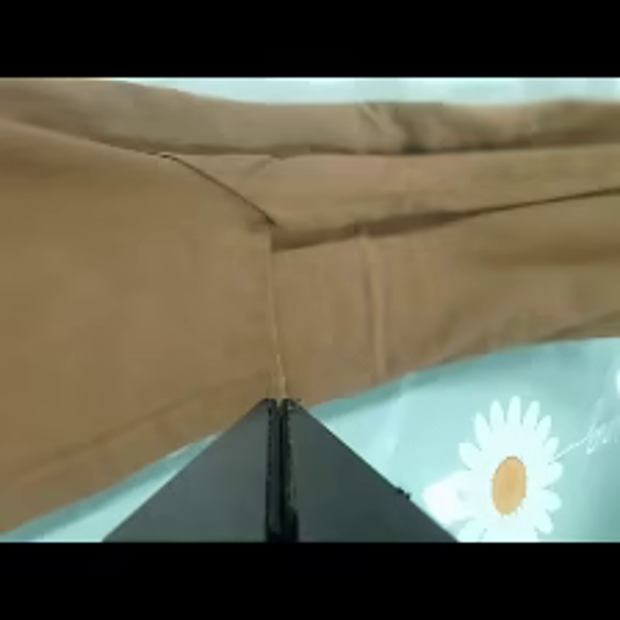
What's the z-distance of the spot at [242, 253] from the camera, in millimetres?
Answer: Somewhere near 326 millimetres.
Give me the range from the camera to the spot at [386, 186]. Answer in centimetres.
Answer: Looks like 37.4 centimetres.
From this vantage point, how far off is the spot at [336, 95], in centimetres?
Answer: 36.0 centimetres.
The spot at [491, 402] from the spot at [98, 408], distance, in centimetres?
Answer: They're about 26.0 centimetres apart.
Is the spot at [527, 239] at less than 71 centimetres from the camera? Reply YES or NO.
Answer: YES
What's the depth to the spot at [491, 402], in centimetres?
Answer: 43.3 centimetres, roughly.
